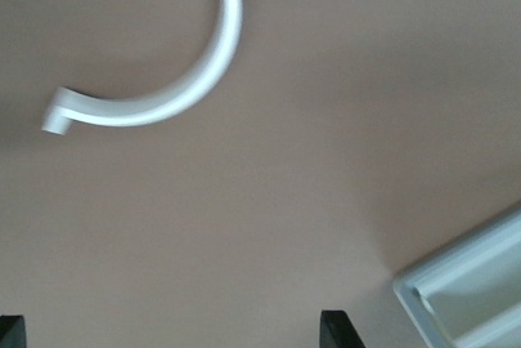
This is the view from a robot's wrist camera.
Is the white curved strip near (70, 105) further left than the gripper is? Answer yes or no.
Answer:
Yes.
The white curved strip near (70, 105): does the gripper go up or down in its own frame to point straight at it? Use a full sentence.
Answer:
For pointing at the white curved strip near (70, 105), the required vertical shift in gripper coordinates is up.
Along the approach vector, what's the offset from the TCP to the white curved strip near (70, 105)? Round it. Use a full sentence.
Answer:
Along where the gripper points, the separation between its tips and the white curved strip near (70, 105) is 0.19 m.
